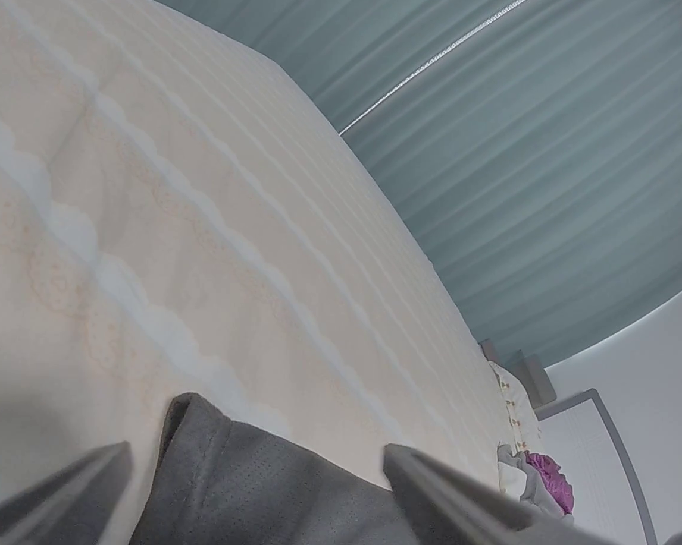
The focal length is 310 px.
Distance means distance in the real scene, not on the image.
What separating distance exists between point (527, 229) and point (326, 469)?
1582 mm

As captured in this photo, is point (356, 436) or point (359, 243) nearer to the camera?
point (356, 436)

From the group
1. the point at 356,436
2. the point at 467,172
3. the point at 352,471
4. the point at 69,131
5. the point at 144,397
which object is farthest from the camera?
the point at 467,172

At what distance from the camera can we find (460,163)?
131.8 cm

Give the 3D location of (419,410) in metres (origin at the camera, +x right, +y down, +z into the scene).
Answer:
(0.079, 0.128, 0.280)

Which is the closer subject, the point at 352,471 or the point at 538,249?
the point at 352,471

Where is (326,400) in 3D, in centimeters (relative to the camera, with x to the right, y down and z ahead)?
(-0.6, 7.0, 16.1)

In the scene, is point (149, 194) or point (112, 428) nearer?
point (112, 428)

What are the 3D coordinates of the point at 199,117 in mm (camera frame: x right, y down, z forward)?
(-108, -130, 220)

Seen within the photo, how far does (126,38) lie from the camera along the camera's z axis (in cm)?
19.9

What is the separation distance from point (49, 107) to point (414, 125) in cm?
136.9

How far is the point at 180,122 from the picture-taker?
7.53 inches

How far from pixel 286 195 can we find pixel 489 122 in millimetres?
1303

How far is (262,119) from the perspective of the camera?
369 mm

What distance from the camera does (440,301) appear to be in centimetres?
87.1

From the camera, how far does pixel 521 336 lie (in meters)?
1.686

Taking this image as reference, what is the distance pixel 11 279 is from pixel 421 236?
1500mm

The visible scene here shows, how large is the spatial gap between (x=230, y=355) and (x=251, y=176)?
0.538 feet

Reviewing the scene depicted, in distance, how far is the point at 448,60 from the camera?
3.767 feet

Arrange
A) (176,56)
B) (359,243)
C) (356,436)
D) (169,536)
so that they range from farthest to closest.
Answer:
(359,243) → (176,56) → (356,436) → (169,536)

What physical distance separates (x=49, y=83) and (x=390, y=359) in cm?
31.7

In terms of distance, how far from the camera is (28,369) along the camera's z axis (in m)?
0.051

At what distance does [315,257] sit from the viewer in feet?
0.831
